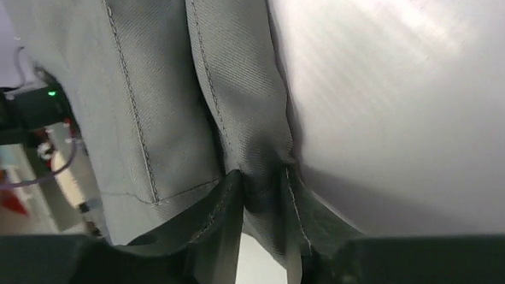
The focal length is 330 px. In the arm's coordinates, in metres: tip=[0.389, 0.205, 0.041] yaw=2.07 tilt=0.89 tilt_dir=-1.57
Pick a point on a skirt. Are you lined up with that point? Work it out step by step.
Skirt: at (170, 52)
Going straight down, the gripper lands at: (282, 161)
Gap right in the picture ≈ -0.034 m
Gap up in the picture ≈ 0.051 m
Picture right, in the arm's axes = (cos(yaw), sin(yaw)) = (cos(2.07), sin(2.07)) = (-0.479, 0.878)
Picture up, in the arm's axes = (-sin(yaw), cos(yaw)) = (-0.878, -0.479)
Move = gap right × picture right + gap up × picture up = -0.034 × (-0.479, 0.878) + 0.051 × (-0.878, -0.479) = (-0.028, -0.054) m
Target = tip + move = (0.389, 0.205) + (-0.028, -0.054) = (0.361, 0.151) m
Distance to move = √((-0.028)² + (-0.054)²) = 0.061 m
Lined up (within 0.02 m)? 0.061 ≥ 0.02, so no
